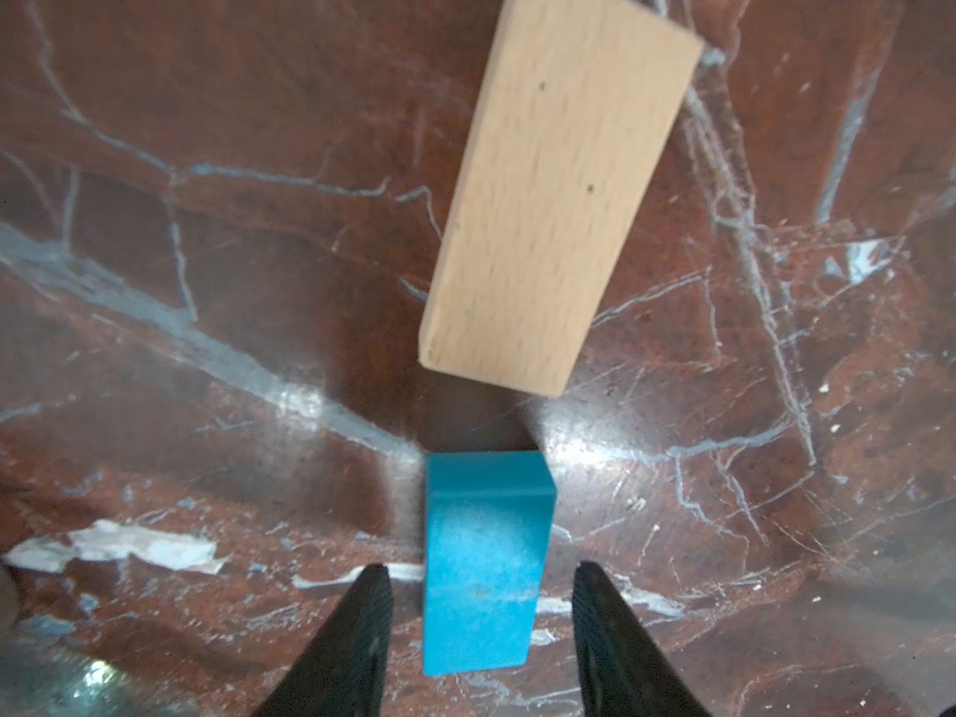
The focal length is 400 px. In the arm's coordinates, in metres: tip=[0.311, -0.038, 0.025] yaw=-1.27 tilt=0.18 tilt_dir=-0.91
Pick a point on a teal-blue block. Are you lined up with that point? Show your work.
Teal-blue block: at (486, 558)
Spot straight below the gripper: (481, 578)
Gap right in the picture ≈ 0.002 m
Gap up in the picture ≈ 0.006 m
Picture right, in the arm's axes = (cos(yaw), sin(yaw)) = (cos(-1.27), sin(-1.27)) = (0.296, -0.955)
Picture up, in the arm's axes = (-sin(yaw), cos(yaw)) = (0.955, 0.296)
Move = gap right × picture right + gap up × picture up = 0.002 × (0.296, -0.955) + 0.006 × (0.955, 0.296) = (0.006, 0.000) m
New position = tip + move = (0.311, -0.038) + (0.006, 0.000) = (0.317, -0.038) m
Length of the move = √(0.006² + 0.000²) = 0.006 m
Lined up (within 0.02 m)? 0.006 < 0.02, so yes
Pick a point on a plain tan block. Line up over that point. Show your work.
Plain tan block: at (556, 192)
Spot straight below the gripper: (481, 578)
Gap right in the picture ≈ 0.013 m
Gap up in the picture ≈ 0.081 m
Picture right, in the arm's axes = (cos(yaw), sin(yaw)) = (cos(-1.27), sin(-1.27)) = (0.296, -0.955)
Picture up, in the arm's axes = (-sin(yaw), cos(yaw)) = (0.955, 0.296)
Move = gap right × picture right + gap up × picture up = 0.013 × (0.296, -0.955) + 0.081 × (0.955, 0.296) = (0.081, 0.012) m
New position = tip + move = (0.311, -0.038) + (0.081, 0.012) = (0.392, -0.026) m
Length of the move = √(0.081² + 0.012²) = 0.082 m
Lined up before moving (within 0.02 m)? 0.082 ≥ 0.02, so no
